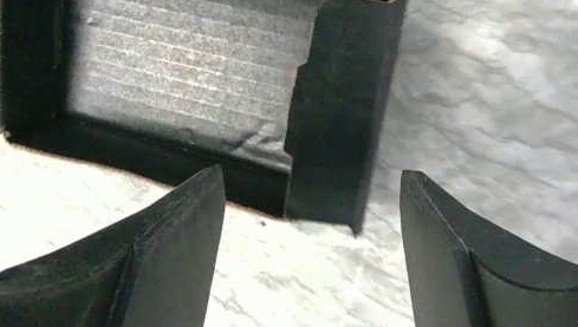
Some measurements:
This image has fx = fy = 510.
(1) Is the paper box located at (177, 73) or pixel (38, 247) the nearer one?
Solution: paper box located at (177, 73)
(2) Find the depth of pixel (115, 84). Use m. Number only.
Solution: 0.213
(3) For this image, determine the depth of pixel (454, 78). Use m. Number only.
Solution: 0.170
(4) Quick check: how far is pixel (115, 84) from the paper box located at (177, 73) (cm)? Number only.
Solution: 2.9
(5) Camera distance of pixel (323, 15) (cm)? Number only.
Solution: 14.8
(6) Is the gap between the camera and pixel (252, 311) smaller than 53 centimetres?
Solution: yep
